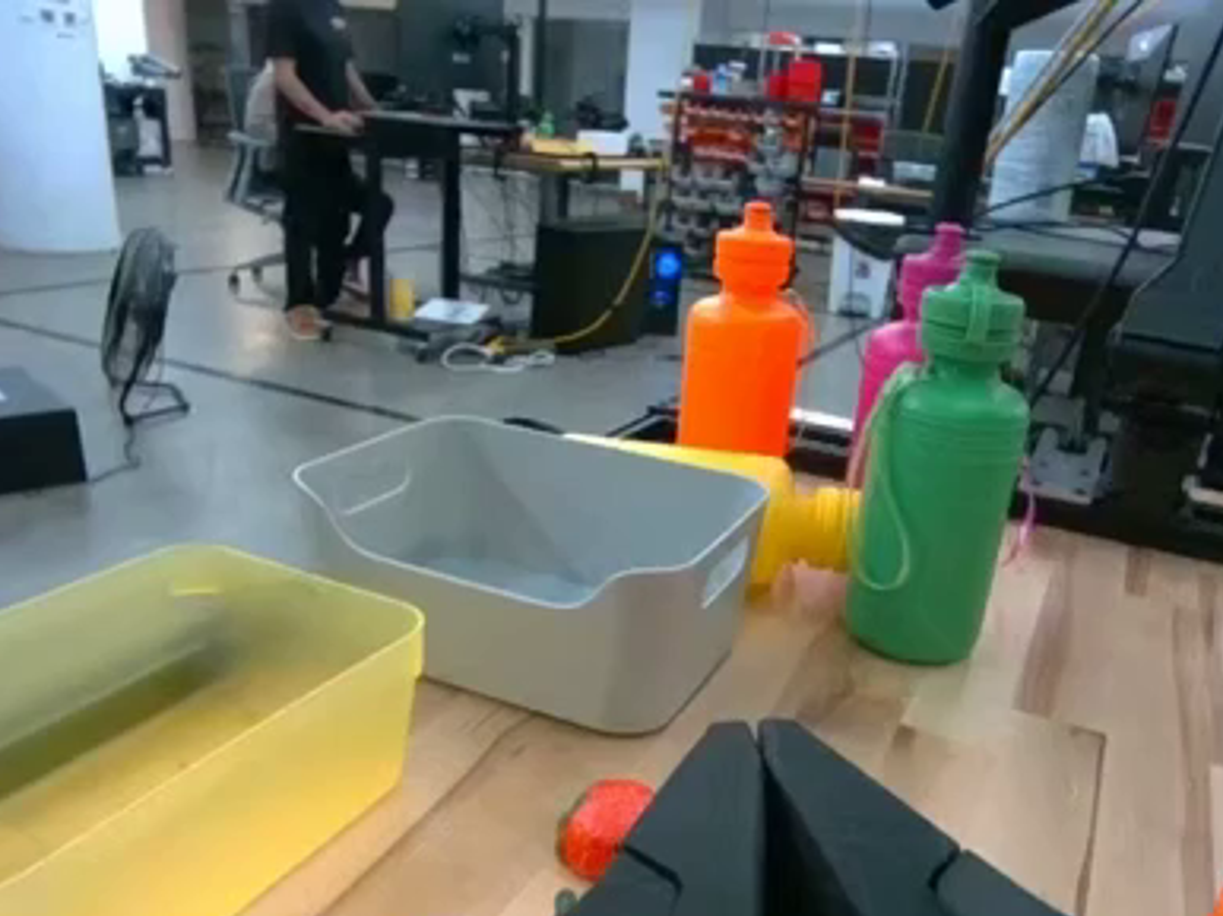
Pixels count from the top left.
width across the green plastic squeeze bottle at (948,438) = 70 millimetres
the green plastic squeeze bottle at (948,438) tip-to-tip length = 194 millimetres
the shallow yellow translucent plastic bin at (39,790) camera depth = 362 millimetres
